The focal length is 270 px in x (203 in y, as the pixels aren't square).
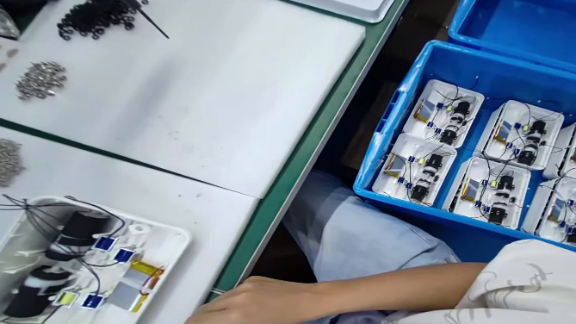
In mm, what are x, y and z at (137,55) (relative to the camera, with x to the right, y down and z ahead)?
(-162, -156, 428)

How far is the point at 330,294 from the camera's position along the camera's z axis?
290 millimetres

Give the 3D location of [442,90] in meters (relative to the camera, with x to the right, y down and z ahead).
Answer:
(0.342, -0.220, 0.587)

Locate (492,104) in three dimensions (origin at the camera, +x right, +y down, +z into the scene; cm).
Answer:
(45.4, -18.4, 55.0)

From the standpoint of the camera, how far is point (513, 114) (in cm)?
51.7

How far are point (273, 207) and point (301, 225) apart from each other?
0.184 metres

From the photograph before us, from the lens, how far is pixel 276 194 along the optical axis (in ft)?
1.125

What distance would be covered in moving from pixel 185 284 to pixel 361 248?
238mm

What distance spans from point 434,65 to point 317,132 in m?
0.415

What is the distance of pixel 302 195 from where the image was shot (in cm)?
51.0

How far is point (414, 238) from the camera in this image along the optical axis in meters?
0.411

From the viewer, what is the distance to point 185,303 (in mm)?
315

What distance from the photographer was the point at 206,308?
0.910ft

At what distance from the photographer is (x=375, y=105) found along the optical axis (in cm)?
72.0

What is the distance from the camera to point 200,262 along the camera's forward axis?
12.82 inches
